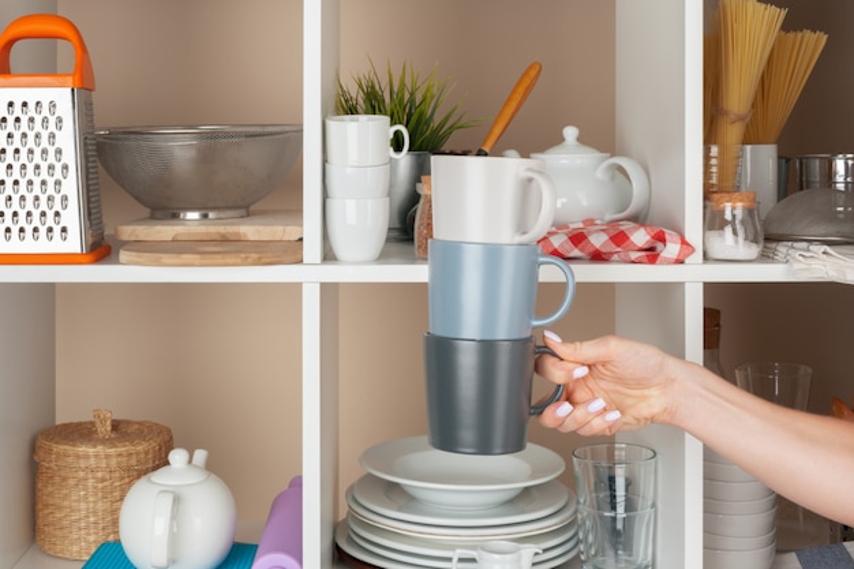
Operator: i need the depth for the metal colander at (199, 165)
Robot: 203.9 centimeters
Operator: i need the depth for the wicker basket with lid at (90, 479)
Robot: 217.2 centimeters
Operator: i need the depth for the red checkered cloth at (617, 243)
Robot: 194.2 centimeters
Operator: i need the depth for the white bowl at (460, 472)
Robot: 214.3 centimeters
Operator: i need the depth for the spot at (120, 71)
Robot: 242.7 centimeters
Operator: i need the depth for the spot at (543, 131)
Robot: 246.5 centimeters
